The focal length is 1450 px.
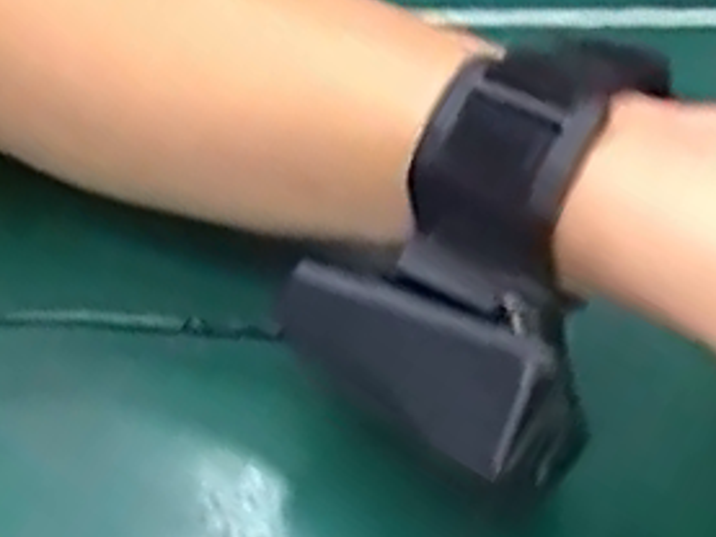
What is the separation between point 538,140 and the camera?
0.953 feet

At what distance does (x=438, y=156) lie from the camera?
12.17 inches

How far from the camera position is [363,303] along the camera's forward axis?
0.315m

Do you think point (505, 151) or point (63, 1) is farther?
point (63, 1)

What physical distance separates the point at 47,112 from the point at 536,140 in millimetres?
131

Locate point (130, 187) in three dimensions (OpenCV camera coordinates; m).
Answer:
(-0.057, -0.020, 0.364)

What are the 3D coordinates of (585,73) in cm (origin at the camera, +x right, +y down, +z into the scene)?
(4.8, -4.1, 30.4)

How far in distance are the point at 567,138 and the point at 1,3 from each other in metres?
0.144

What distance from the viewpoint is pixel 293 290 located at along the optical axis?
327 millimetres

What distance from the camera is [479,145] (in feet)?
0.985

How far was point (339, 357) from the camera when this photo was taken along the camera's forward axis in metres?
0.319

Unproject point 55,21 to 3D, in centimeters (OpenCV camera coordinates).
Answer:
(-7.2, -5.9, 34.5)

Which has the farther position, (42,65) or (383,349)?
(42,65)

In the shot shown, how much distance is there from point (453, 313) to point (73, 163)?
0.382ft

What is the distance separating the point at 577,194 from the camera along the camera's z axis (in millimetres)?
287

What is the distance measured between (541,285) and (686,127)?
0.045 metres

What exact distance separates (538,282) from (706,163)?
4.3 cm

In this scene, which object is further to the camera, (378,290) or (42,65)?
(42,65)

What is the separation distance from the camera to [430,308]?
0.306 meters

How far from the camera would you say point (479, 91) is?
0.987 ft
